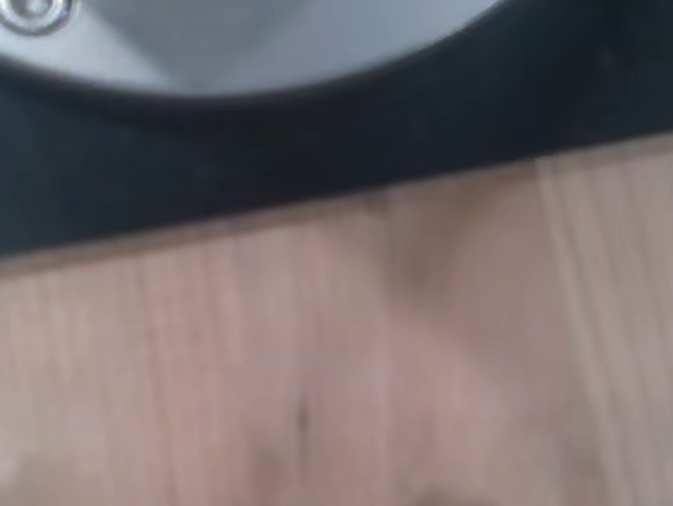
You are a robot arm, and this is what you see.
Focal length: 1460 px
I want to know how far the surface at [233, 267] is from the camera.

It's 0.181 m away.

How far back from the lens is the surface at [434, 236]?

Estimated at 0.183 m.

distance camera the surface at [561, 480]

Somewhere near 0.183 m.

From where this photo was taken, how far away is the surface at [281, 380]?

Somewhere near 0.181 m.

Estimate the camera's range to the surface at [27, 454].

0.178 m.

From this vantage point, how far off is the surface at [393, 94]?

Maybe 0.163 m.

